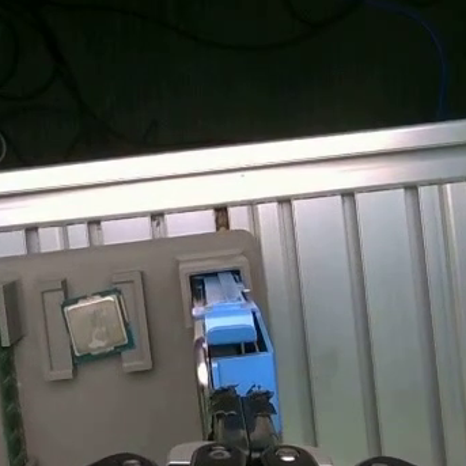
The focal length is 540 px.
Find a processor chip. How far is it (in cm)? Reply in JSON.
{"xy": [97, 317], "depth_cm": 31.6}
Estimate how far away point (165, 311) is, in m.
0.327
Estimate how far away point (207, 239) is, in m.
0.329
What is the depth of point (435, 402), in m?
0.333
